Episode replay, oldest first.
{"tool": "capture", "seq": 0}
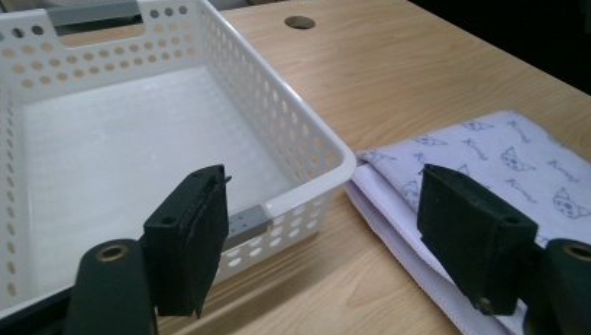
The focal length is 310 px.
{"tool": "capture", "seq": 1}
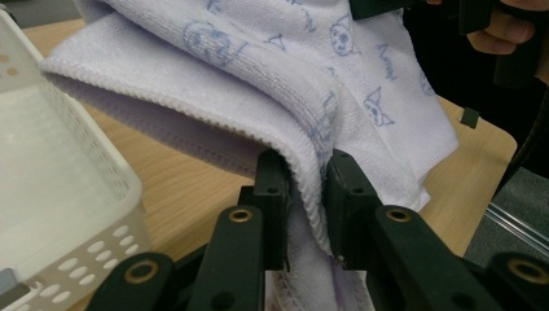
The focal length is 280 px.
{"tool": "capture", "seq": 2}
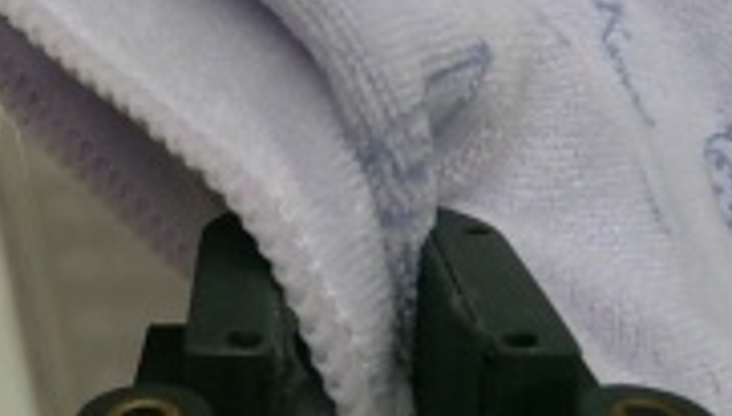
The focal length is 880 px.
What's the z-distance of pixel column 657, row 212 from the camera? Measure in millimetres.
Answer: 146 mm
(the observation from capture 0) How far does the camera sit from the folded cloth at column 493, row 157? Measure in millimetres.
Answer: 281 mm
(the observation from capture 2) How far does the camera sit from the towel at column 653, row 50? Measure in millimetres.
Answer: 170 mm
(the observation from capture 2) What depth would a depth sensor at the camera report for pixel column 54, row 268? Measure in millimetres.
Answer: 188 mm
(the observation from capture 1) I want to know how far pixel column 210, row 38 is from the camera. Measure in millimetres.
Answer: 91 mm
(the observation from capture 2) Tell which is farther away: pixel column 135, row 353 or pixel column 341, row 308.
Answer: pixel column 135, row 353
